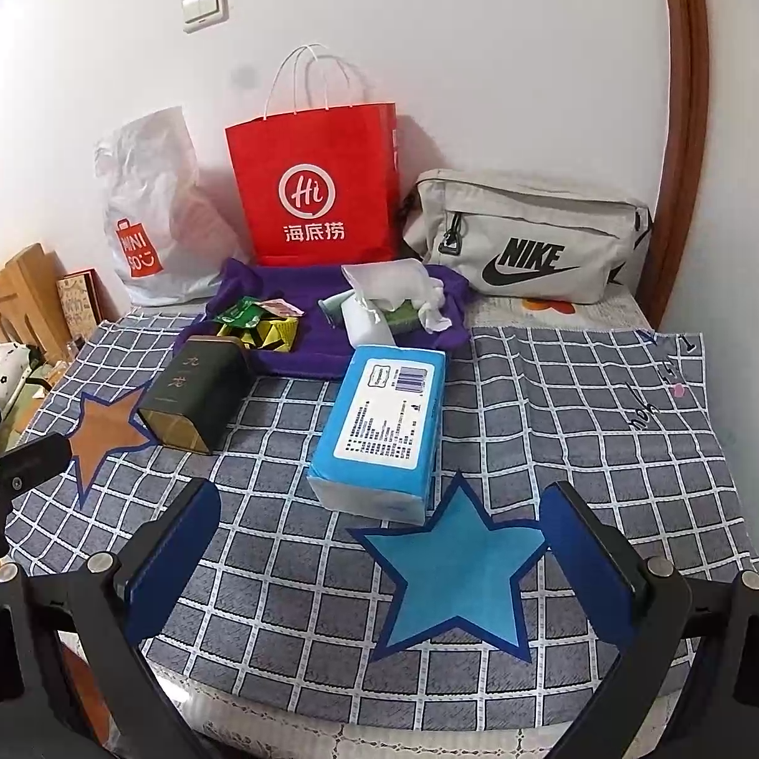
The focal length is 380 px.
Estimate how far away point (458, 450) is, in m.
0.350
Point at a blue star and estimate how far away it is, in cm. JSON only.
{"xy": [457, 569], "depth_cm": 26.1}
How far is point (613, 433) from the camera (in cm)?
33.6
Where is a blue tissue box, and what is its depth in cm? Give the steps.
Position in the image: (374, 456)
Opposite edges: (327, 421), (437, 440)
Size in pixels = √((437 − 327)² + (440 − 421)²) = 112 px
Physical size ≈ 9.0 cm
Depth = focal length × physical size ÷ size in pixels = 380 × 9.0 ÷ 112 = 30.5 cm
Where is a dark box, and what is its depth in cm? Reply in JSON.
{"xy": [190, 402], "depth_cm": 33.2}
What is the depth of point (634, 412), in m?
0.359
